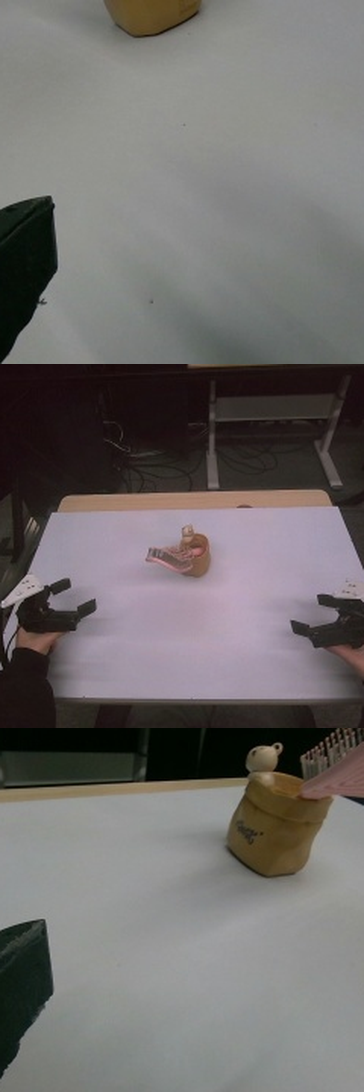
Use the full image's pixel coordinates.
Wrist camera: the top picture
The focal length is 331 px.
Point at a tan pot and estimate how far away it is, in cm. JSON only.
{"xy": [154, 15], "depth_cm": 26.8}
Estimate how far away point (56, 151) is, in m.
0.21
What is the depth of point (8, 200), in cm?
19.4
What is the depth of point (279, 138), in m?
0.19
